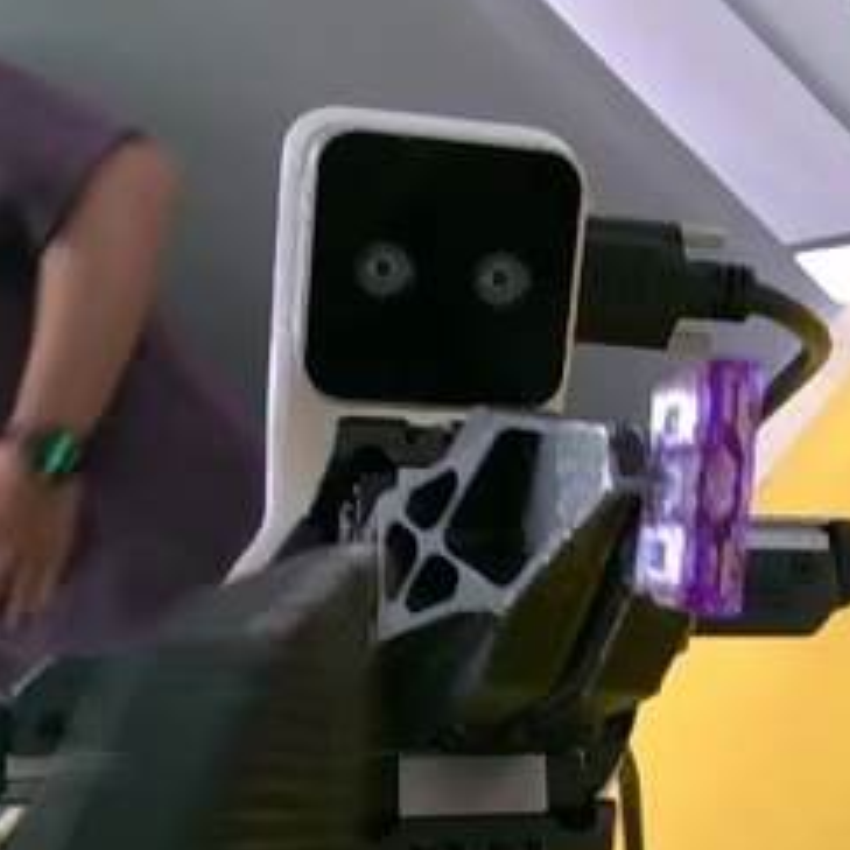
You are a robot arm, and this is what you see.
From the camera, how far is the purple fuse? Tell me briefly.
It's 9.8 centimeters away.

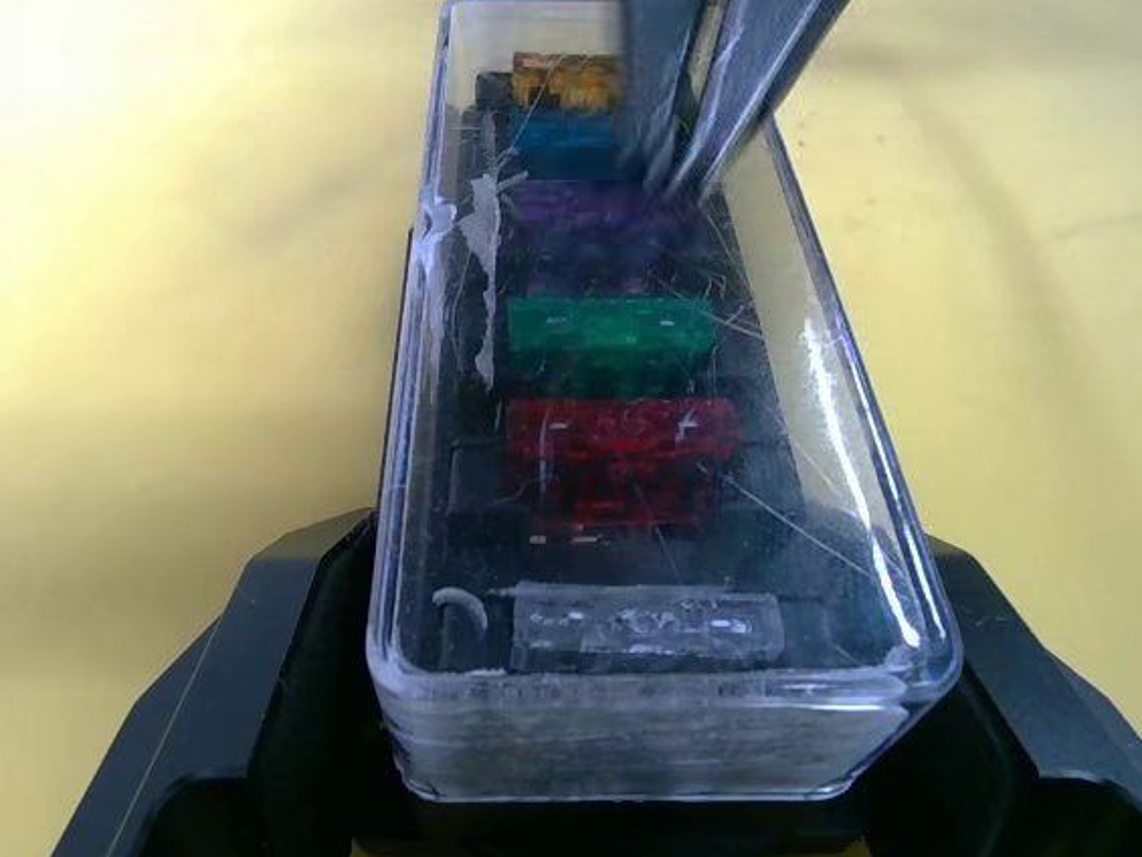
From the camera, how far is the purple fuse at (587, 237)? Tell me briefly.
It's 9.2 centimeters away.

